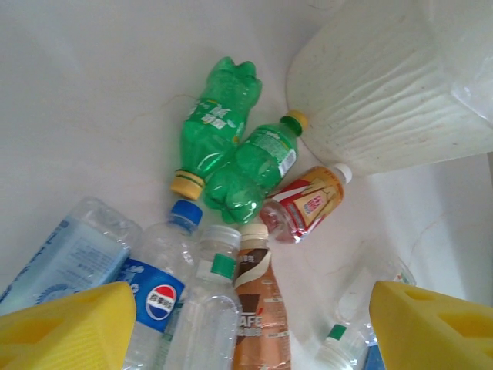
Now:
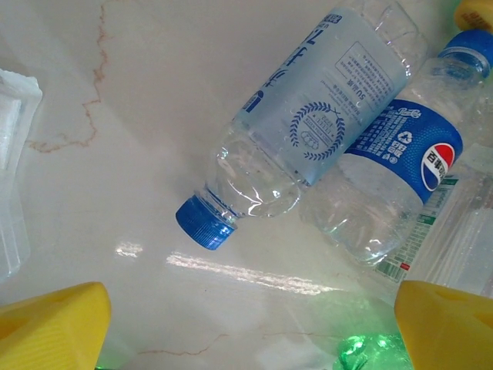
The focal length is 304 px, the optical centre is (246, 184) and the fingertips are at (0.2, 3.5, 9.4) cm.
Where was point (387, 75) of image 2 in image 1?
[108, 253]
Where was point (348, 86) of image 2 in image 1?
[79, 268]
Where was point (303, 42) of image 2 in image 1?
[44, 242]
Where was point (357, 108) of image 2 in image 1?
[89, 280]
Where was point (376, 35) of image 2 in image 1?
[94, 230]
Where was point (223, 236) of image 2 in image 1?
out of view
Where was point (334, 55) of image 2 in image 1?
[64, 250]
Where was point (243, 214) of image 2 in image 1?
out of view
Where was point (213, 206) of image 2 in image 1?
out of view
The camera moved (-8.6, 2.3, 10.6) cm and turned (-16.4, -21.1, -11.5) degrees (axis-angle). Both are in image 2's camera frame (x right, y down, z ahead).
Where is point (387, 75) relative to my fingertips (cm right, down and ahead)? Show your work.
In image 1: (108, 253)
Lens distortion: small
Corrected for the turn = (108, 253) rotated by (16.4, 21.1, 11.5) degrees = (228, 147)
Shift in x = 228 − 387 = -159 px
Pixels from centre = 228 − 246 = -18 px
Depth = (focal length × move right − pixels from centre × move ahead) ÷ shift = (304 × (-8.6) − (-18) × 10.6) ÷ (-159) = (-2614.4 − (-190.8)) ÷ (-159) = -2423.6 ÷ (-159) = 15.2 cm
Right of the camera = (x − centre x) × depth ÷ focal length = (387 − 246) × 15.2 ÷ 304 = 7.0 cm
Down from the camera = (y − centre y) × depth ÷ focal length = (75 − 184) × 15.2 ÷ 304 = -5.5 cm
Offset = (right, down, depth) − fingertips = (7.0, -5.5, 15.2) − (0.2, 3.5, 9.4) = (6.8, -9.0, 5.8) cm
Is that point where the fingertips would close? no
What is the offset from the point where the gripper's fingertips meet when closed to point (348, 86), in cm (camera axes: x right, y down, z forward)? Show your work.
In image 1: (79, 268)
Lens distortion: small
Corrected for the turn = (79, 268) rotated by (16.4, 21.1, 11.5) degrees = (204, 155)
Shift in x = 204 − 348 = -144 px
Pixels from centre = 204 − 246 = -42 px
Depth = (focal length × move right − pixels from centre × move ahead) ÷ shift = (304 × (-8.6) − (-42) × 10.6) ÷ (-144) = (-2614.4 − (-445.2)) ÷ (-144) = -2169.2 ÷ (-144) = 15.1 cm
Right of the camera = (x − centre x) × depth ÷ focal length = (348 − 246) × 15.1 ÷ 304 = 5.1 cm
Down from the camera = (y − centre y) × depth ÷ focal length = (86 − 184) × 15.1 ÷ 304 = -4.9 cm
Offset = (right, down, depth) − fingertips = (5.1, -4.9, 15.1) − (0.2, 3.5, 9.4) = (4.9, -8.4, 5.7) cm
Is that point where the fingertips would close? no
